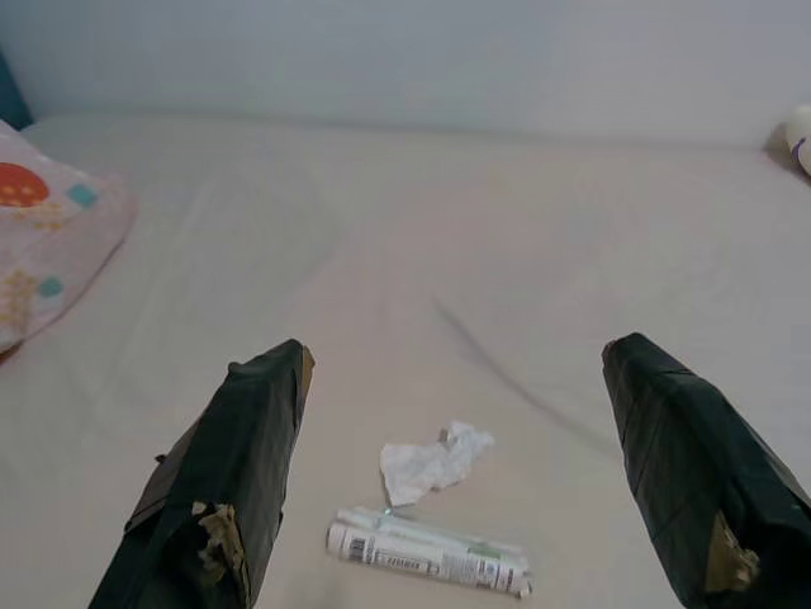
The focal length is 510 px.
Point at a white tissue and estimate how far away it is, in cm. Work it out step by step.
Pixel: (415, 470)
Edges: (384, 479), (493, 440)
Size in pixels = sqrt((493 - 384)**2 + (479 - 440)**2) = 116 px
Actual size ~ 9.7 cm
Depth = focal length * actual size / size in pixels = 510 * 9.7 / 116 = 42.6 cm
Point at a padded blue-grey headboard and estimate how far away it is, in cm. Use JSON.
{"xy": [15, 113], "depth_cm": 86.9}
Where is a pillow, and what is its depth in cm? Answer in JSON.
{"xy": [66, 218], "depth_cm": 55.2}
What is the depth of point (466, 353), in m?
0.501
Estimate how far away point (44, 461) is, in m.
0.411
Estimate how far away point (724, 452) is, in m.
0.067
